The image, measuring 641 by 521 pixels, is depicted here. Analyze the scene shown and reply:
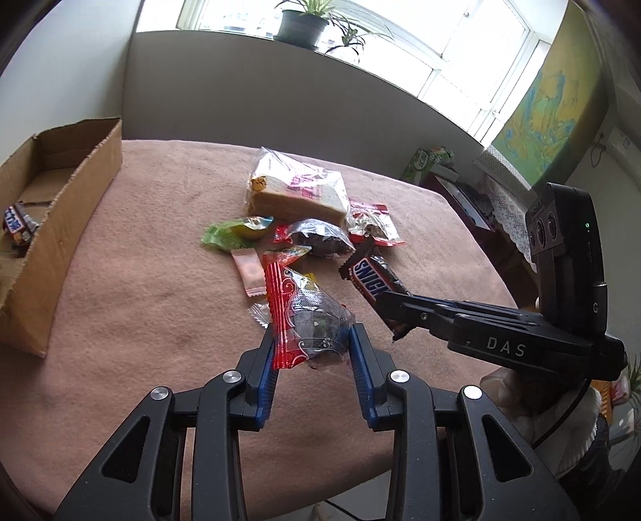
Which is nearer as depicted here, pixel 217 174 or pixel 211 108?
pixel 217 174

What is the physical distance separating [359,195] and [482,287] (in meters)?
0.248

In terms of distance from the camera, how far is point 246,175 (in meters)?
0.293

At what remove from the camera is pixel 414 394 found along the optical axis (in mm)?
63

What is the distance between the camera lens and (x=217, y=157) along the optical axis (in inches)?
11.66

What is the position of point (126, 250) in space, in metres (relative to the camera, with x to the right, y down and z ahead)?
(-0.161, -0.013, 0.165)

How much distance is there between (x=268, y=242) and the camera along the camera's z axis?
0.229 metres

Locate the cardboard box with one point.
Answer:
[52,225]

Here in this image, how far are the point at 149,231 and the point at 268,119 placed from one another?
660 millimetres

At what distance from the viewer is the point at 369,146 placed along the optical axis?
0.854m

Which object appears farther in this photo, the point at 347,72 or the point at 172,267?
the point at 347,72

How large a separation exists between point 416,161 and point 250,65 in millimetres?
744

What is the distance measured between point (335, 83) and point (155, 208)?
2.332 ft

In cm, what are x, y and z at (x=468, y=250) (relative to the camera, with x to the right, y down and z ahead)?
(28.8, -3.0, 39.9)

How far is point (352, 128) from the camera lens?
2.548ft

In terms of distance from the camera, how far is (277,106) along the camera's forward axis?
0.653 meters

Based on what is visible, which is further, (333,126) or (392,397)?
(333,126)

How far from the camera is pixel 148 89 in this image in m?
0.460

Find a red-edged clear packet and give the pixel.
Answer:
[309, 321]
